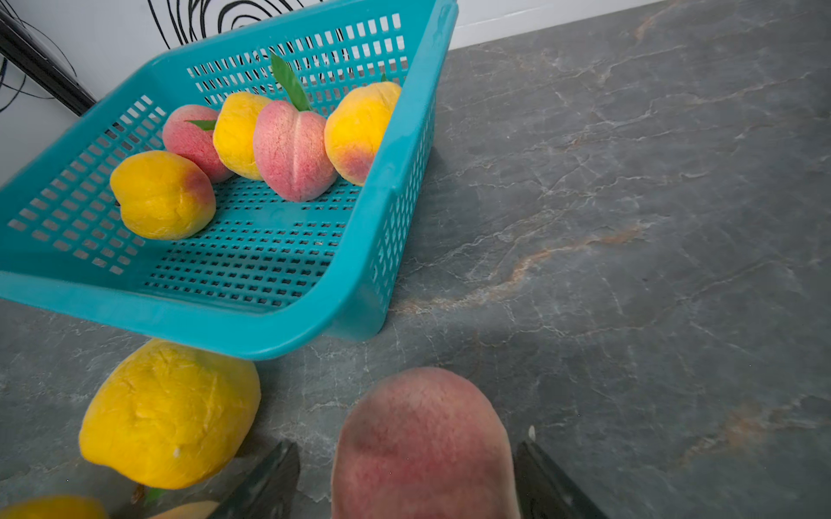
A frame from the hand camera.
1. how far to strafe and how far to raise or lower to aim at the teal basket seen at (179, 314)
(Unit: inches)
3.4 inches to the left, 1.0 inches up
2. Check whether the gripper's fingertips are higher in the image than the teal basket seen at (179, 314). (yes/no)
no
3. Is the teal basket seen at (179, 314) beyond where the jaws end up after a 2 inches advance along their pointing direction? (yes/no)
no
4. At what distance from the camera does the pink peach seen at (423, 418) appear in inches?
approximately 3.9 inches
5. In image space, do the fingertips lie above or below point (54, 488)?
above
